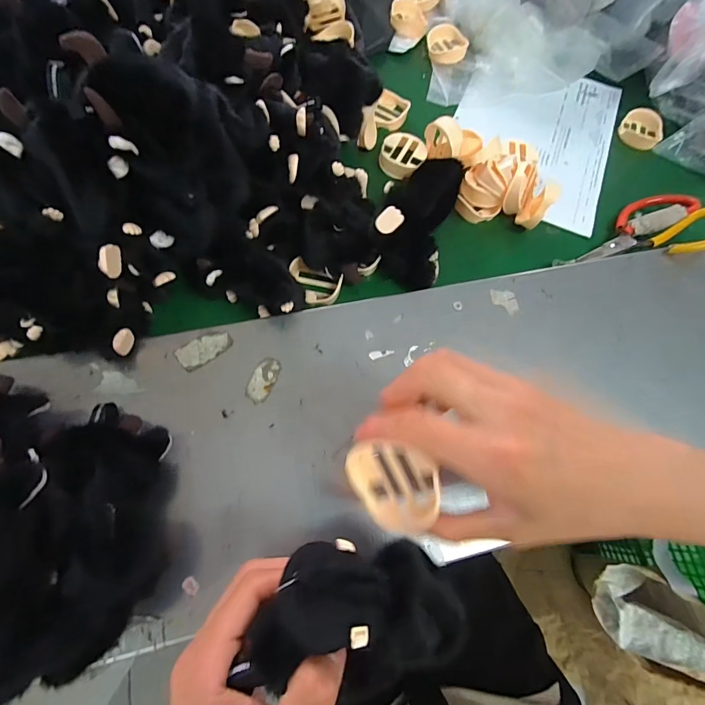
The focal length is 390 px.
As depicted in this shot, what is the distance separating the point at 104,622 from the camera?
0.717ft

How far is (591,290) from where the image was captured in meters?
0.412

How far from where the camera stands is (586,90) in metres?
0.566

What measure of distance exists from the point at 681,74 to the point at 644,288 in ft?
1.029

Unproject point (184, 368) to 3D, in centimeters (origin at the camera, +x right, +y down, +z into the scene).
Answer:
(-14.9, 1.4, 34.5)

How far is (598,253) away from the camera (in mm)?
447

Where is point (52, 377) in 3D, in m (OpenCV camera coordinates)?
(-0.258, 0.021, 0.336)

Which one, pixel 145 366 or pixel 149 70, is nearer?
pixel 149 70

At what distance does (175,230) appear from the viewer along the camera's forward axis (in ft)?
1.127

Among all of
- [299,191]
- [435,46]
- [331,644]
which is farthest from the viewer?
[435,46]

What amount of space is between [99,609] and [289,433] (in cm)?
16.4

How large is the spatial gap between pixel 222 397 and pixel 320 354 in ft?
0.309

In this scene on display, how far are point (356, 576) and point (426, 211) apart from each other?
1.115 feet

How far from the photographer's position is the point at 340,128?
44.2 centimetres

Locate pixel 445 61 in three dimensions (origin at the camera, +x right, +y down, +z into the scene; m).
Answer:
(0.132, -0.410, 0.551)

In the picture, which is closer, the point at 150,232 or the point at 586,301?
the point at 150,232

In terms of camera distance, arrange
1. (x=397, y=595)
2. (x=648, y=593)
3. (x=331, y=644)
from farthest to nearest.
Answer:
(x=648, y=593) > (x=397, y=595) > (x=331, y=644)

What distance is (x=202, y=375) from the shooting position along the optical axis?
34.6 cm

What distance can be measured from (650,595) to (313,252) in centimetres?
81.9

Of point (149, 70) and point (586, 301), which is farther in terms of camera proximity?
point (586, 301)

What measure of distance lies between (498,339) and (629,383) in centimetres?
13.6

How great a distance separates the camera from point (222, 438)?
0.326 m

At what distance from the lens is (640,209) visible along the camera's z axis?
479 mm
